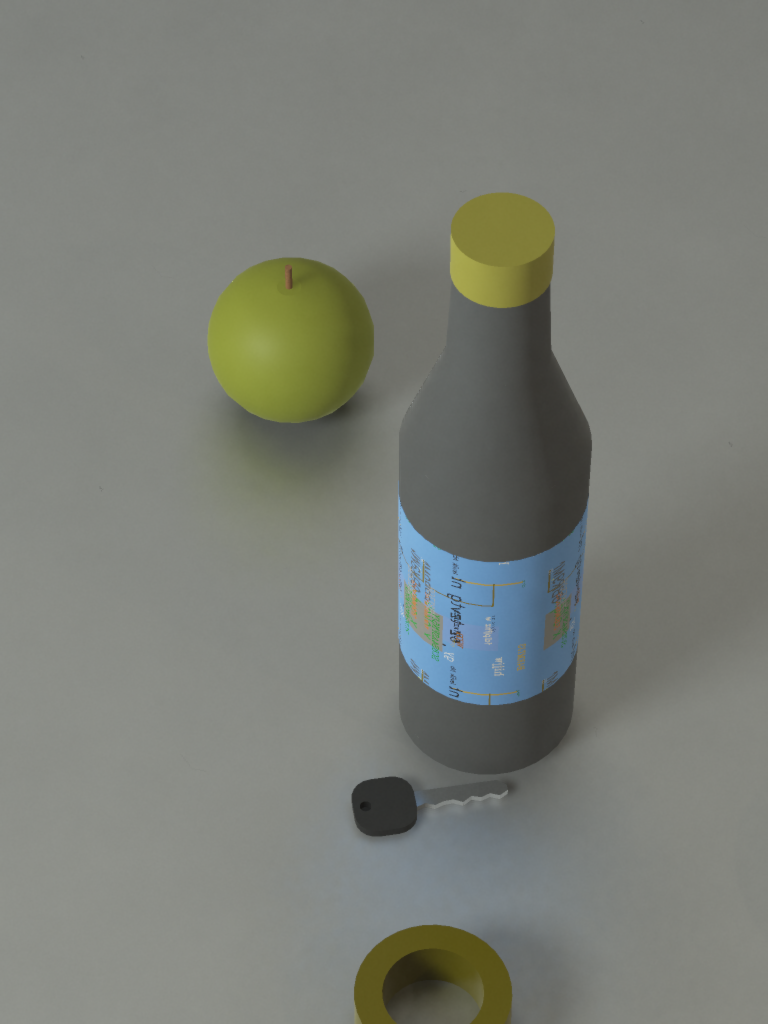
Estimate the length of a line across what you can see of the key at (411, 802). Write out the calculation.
Actual size: about 5.2 cm
Opposite edges: (353, 811), (507, 789)
Size in pixels = sqrt((507 - 353)^2 + (811 - 789)^2) = 156 px
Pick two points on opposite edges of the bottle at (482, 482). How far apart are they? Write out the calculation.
Actual size: about 5.9 cm
Opposite edges: (399, 481), (588, 485)
Size in pixels = sqrt((588 - 399)^2 + (485 - 481)^2) = 189 px
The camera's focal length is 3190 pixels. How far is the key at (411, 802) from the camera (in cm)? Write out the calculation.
Distance = focal length * actual size / size in pixels = 3190 * 5.2 / 156 = 106.3 cm
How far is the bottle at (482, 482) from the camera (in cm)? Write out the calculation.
Distance = focal length * actual size / size in pixels = 3190 * 5.9 / 189 = 99.6 cm
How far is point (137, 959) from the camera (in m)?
1.031
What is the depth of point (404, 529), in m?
1.006
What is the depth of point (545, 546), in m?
0.988
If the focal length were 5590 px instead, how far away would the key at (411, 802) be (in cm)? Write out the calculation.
Distance = focal length * actual size / size in pixels = 5590 * 5.2 / 156 = 186.3 cm
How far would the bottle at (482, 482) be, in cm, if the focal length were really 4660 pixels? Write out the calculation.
Distance = focal length * actual size / size in pixels = 4660 * 5.9 / 189 = 145.5 cm
